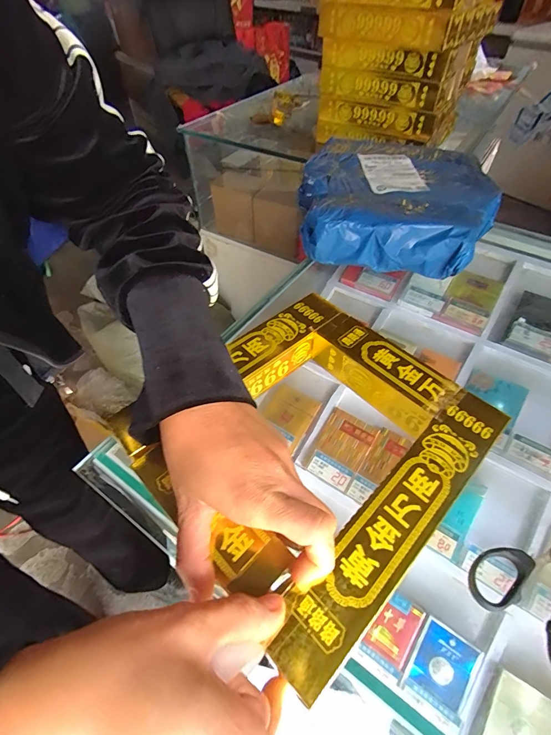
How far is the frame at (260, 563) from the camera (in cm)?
28.0
